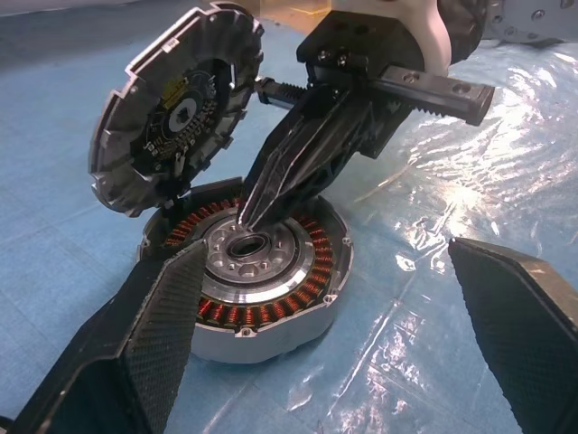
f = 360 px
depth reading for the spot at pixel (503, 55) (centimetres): 52.0
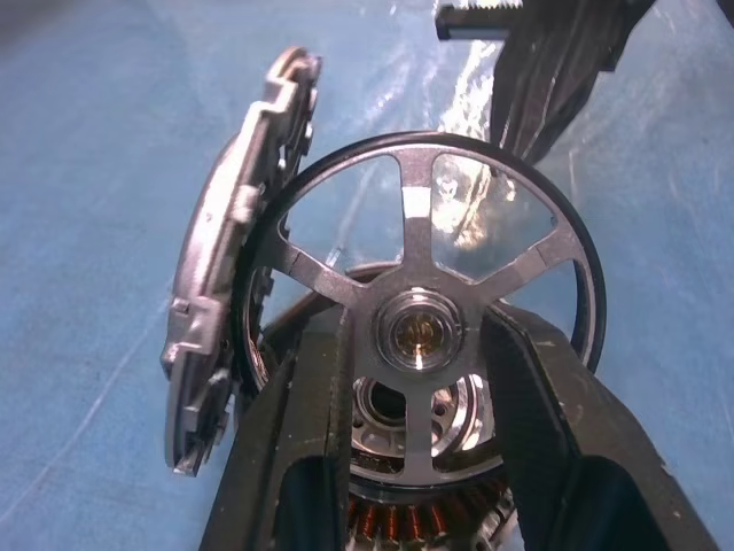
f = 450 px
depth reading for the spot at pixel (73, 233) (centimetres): 22.8
